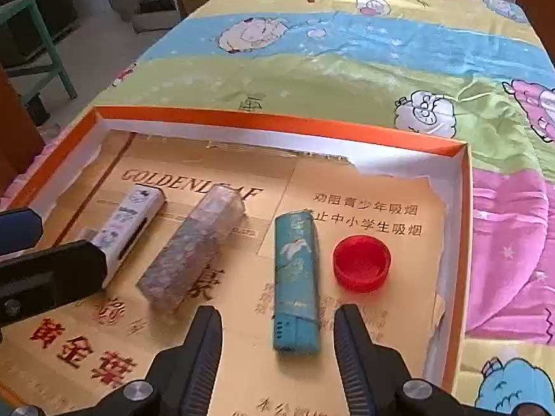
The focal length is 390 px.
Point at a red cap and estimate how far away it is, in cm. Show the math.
Position in the image: (360, 258)
Endpoints: (333, 263), (390, 263)
Size in pixels = 390 - 333 = 57 px
Actual size ~ 3.0 cm
Depth = focal length * actual size / size in pixels = 390 * 3.0 / 57 = 20.5 cm
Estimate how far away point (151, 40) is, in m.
1.790
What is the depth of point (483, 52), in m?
0.350
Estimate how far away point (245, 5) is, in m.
0.513
